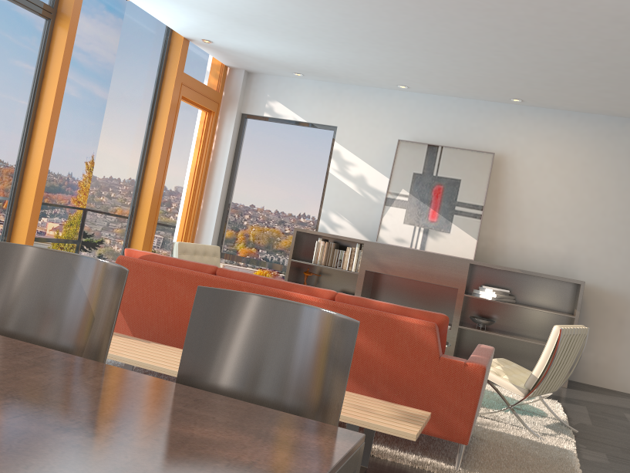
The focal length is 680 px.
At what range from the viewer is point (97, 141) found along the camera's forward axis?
7255mm

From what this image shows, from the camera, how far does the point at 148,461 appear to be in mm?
1270

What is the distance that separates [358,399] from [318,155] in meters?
5.85

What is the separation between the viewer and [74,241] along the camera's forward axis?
722 cm

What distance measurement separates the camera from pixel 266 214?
9.30 metres

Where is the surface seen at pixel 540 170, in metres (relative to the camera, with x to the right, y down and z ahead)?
(2.73, -0.80, 8.18)

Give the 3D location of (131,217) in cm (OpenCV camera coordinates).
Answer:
(-216, -23, 811)

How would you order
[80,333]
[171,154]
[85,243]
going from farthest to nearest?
[171,154] → [85,243] → [80,333]

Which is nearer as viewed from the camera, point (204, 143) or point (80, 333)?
point (80, 333)

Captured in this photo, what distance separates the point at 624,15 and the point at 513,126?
339 cm

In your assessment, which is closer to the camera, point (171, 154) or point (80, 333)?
point (80, 333)

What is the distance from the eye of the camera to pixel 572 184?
8068 millimetres

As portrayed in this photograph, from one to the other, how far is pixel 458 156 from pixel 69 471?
7621 mm

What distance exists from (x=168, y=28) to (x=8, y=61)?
2.56 meters

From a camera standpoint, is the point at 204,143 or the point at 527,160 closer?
the point at 527,160

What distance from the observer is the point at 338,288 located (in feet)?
28.6

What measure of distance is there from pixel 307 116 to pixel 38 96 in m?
3.74

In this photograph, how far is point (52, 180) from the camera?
265 inches

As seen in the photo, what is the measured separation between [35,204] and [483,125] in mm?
5214

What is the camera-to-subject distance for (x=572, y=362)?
5292 millimetres

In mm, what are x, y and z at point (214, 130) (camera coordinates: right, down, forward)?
(-1361, -1447, 9274)

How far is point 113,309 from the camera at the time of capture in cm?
202

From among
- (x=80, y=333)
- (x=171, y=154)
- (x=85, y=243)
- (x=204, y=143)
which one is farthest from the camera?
(x=204, y=143)
